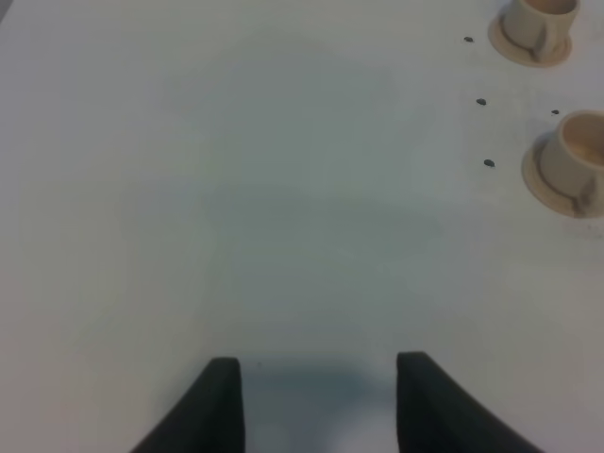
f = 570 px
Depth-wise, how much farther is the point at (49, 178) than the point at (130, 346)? Depth difference is 62 millimeters.
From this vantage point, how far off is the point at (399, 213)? That's 388 millimeters.
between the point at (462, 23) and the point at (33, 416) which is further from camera It's the point at (462, 23).
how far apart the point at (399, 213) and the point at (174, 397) It comes to 186 millimeters.
